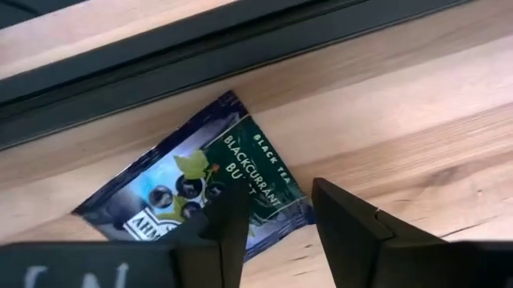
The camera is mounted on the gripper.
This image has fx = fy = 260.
Input: distance gripper fingertips→the dark navy tea packet seen at <192, 188>?
(A) 0.310 metres (B) 0.076 metres (C) 0.153 metres (D) 0.037 metres
Output: D
Input: State the distance between the gripper fingertips and the black frame rail seen at <200, 55>.
(A) 0.037 metres (B) 0.105 metres (C) 0.062 metres
Output: C
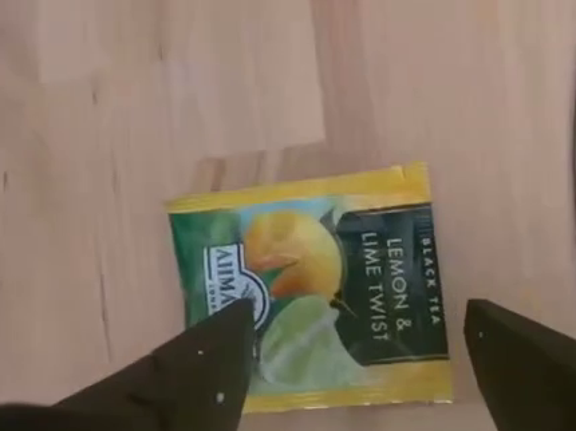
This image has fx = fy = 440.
Input: distance gripper fingertips→the flat green-and-yellow lemon tea packet seen at <307, 284>?
Output: 0.020 metres.
